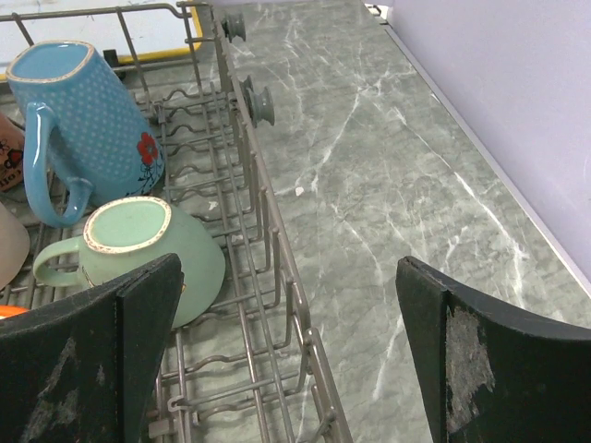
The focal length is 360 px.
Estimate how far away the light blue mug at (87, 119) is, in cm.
23.8
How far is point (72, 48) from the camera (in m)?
0.24
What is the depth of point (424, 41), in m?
0.51
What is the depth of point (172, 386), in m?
0.23
